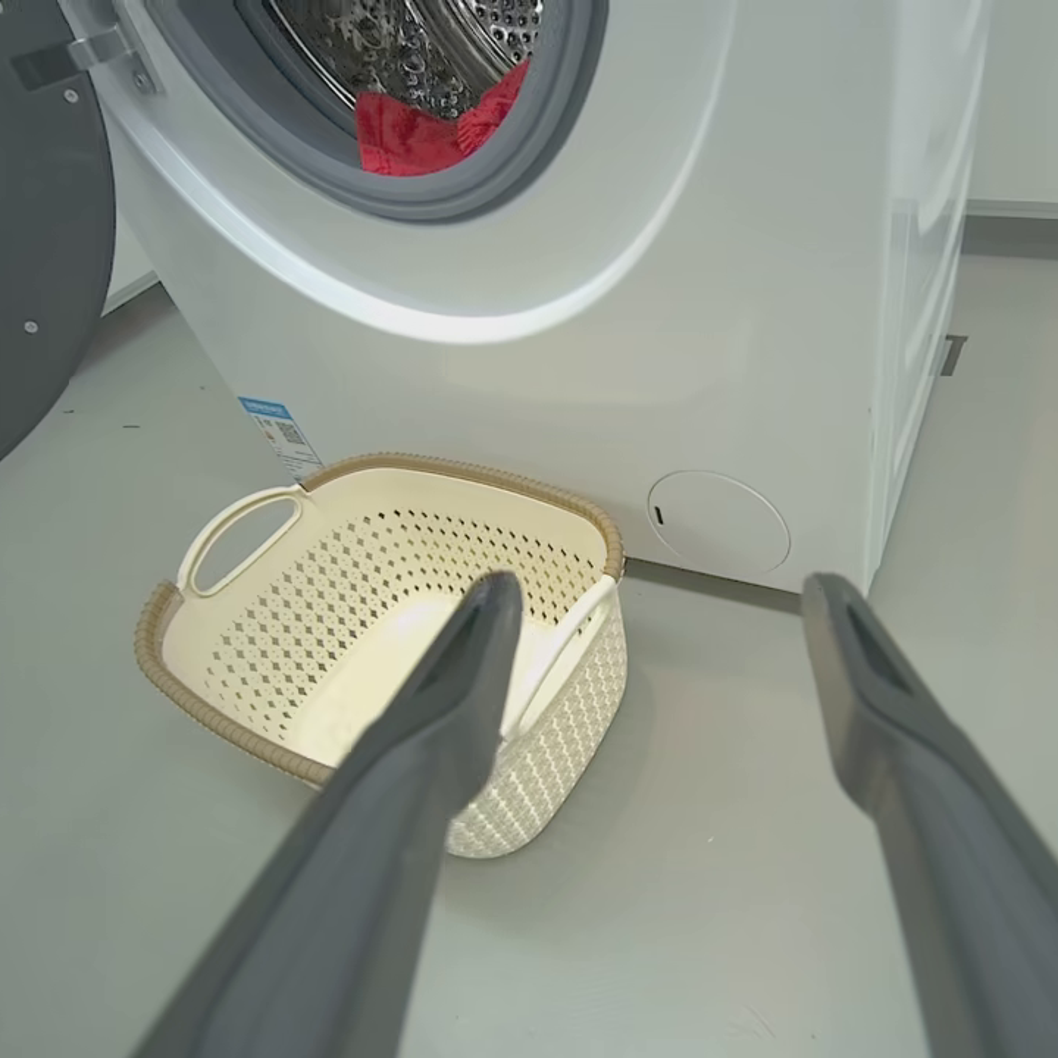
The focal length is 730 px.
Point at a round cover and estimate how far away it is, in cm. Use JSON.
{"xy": [720, 520], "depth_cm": 49.2}
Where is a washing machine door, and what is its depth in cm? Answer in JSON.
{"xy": [33, 296], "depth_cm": 42.7}
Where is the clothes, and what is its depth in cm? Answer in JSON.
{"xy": [420, 134], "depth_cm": 47.1}
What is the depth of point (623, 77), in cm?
32.8
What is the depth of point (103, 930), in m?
0.434
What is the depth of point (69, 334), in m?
0.453
